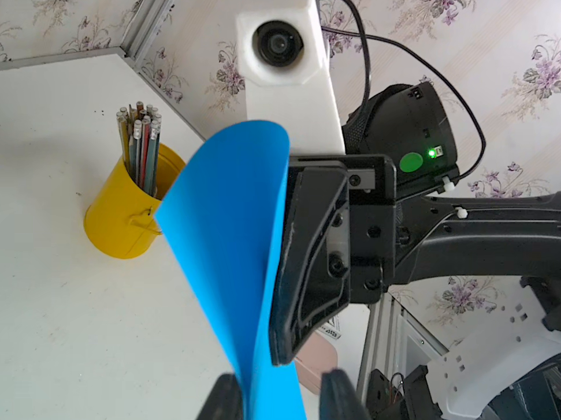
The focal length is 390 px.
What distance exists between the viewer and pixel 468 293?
2.827 ft

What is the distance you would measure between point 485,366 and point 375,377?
24.7 cm

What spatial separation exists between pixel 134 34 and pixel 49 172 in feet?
1.410

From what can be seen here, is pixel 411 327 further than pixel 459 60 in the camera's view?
Yes

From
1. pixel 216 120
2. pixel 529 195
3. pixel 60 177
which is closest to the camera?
pixel 60 177

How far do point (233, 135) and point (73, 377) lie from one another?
0.364m

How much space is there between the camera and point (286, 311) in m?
0.149

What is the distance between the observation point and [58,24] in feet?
2.082

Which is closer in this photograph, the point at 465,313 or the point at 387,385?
the point at 387,385

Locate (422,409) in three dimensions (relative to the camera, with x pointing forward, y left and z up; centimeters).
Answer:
(55.4, -19.3, -25.1)

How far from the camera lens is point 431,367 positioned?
1.815ft

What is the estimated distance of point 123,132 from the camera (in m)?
0.401

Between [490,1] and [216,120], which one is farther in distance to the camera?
[216,120]

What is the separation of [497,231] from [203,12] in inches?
27.17

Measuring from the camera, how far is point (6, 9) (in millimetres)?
535

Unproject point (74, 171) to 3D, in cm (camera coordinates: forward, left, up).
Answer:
(54.0, 28.6, 5.3)

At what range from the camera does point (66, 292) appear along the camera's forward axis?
44.4cm

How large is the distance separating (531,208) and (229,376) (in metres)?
0.350

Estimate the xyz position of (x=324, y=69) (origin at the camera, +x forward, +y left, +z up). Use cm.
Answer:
(17.7, -2.1, 6.2)

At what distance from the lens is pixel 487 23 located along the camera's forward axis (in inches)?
25.64

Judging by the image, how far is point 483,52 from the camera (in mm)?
673

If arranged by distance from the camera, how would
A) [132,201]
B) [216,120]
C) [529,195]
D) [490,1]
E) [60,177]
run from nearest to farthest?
1. [132,201]
2. [60,177]
3. [490,1]
4. [529,195]
5. [216,120]

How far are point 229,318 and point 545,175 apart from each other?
0.816 m
